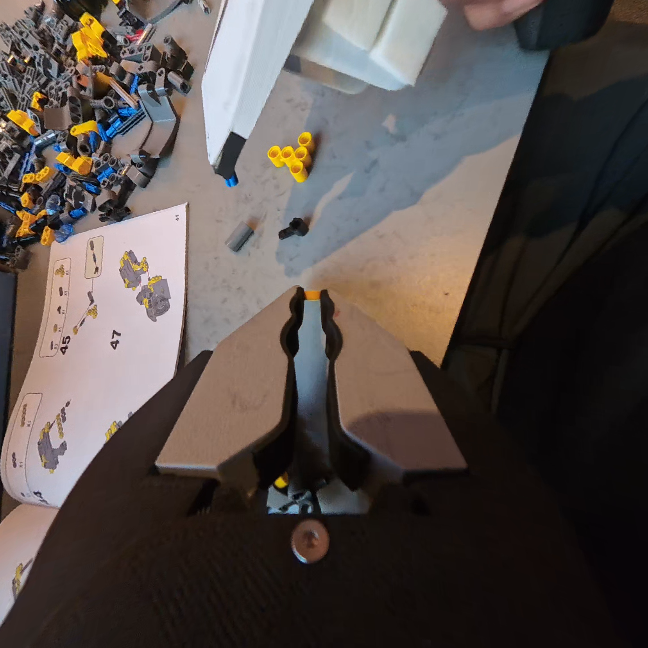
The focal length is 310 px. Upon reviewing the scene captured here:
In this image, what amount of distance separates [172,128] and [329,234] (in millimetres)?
136

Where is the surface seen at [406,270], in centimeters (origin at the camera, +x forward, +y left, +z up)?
(14.5, -3.7, 2.4)

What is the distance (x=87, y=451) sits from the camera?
171 millimetres

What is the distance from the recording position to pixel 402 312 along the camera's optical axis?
0.468ft

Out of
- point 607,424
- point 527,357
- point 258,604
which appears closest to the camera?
point 258,604

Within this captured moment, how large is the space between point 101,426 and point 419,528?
187 millimetres

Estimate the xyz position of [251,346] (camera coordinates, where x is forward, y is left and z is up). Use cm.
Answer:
(9.6, 2.2, -0.7)

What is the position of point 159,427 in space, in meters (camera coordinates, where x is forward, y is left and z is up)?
(0.071, 0.038, -0.024)

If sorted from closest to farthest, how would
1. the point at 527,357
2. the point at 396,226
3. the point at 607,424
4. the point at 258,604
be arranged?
the point at 258,604 < the point at 607,424 < the point at 396,226 < the point at 527,357

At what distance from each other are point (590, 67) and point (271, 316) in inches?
10.24

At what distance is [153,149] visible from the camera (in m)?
0.202

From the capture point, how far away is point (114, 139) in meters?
0.223

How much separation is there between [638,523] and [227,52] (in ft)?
0.595

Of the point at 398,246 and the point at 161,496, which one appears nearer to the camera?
the point at 161,496

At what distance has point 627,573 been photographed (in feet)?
0.327

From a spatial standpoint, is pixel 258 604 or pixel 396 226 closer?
pixel 258 604

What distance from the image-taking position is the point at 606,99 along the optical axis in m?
0.196

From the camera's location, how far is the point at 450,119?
148mm

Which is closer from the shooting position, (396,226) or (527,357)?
(396,226)

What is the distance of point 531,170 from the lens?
0.206 m

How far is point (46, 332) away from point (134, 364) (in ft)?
0.297

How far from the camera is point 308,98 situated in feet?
0.574

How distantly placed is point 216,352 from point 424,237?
10.5cm
